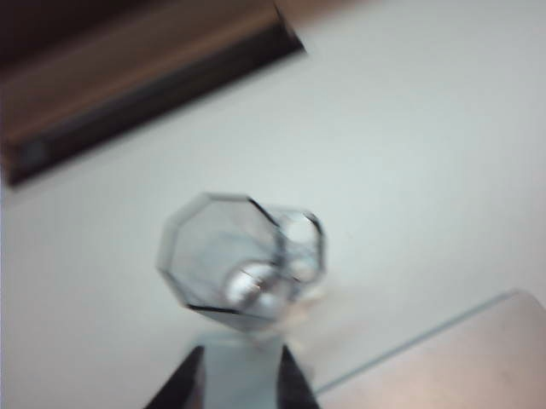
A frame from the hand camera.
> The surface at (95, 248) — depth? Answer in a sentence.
The surface at (95, 248) sits 0.385 meters from the camera.
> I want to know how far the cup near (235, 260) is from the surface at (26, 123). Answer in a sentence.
The direct distance between the cup near (235, 260) and the surface at (26, 123) works out to 0.333 meters.
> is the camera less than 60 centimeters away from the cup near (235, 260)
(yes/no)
yes
